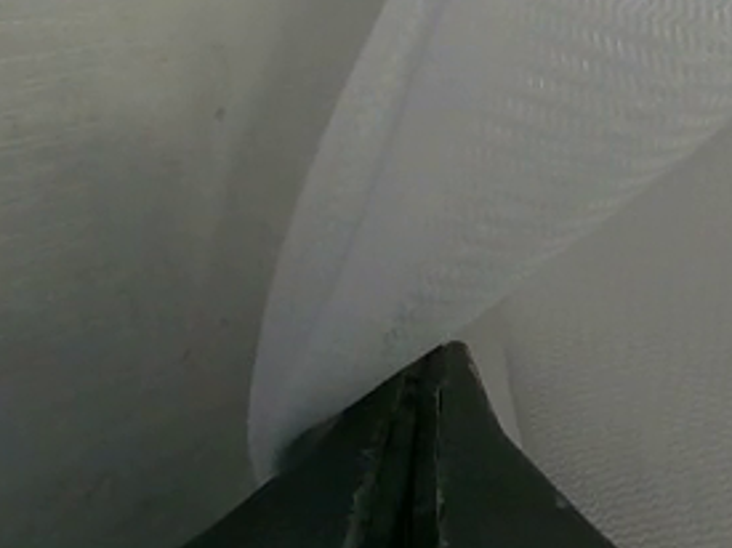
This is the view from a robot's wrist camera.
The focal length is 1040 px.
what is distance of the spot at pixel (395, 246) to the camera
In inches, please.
4.8 inches

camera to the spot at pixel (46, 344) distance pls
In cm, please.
10.8 centimetres

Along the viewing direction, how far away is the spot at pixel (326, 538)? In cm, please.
8.4 centimetres

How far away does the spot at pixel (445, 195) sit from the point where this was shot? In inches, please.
4.7 inches

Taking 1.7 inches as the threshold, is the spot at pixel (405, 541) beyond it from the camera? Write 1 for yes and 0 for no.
1

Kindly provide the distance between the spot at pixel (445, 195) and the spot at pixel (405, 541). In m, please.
0.045 metres

